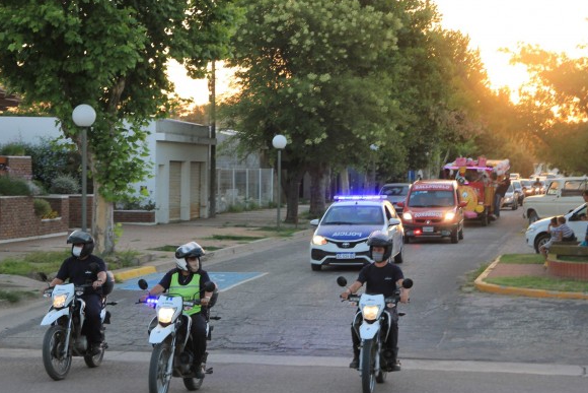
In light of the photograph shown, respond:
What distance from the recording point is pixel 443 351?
12.4 metres

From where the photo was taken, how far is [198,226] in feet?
125

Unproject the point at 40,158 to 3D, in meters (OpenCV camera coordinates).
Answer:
(-9.13, -1.35, 36.53)

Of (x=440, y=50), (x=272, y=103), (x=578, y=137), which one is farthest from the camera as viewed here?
(x=440, y=50)

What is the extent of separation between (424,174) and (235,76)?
36.4 metres

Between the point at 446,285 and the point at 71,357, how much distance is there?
384 inches

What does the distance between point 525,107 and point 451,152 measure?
62059mm

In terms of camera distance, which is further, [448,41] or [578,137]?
[448,41]

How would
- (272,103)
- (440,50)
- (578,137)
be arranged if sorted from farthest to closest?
1. (440,50)
2. (272,103)
3. (578,137)

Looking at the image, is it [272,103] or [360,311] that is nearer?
[360,311]

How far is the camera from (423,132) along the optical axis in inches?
2052

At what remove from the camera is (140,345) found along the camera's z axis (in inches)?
511

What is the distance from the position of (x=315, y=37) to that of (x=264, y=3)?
2.31 metres

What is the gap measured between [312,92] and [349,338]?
2486 centimetres

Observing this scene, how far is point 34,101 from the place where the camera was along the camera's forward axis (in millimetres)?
22158

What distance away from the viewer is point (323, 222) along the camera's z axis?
23.1 meters

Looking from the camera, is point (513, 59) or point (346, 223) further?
point (346, 223)

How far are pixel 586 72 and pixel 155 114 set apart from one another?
10.4 m

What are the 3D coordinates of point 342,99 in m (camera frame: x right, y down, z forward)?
(1.80, -3.64, 37.98)

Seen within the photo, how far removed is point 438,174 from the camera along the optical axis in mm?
78579

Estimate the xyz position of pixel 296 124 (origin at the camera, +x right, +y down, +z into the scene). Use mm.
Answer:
(97, -2747, 38787)

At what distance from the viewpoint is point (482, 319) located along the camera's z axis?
14.7 meters

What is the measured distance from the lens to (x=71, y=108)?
21.8 metres
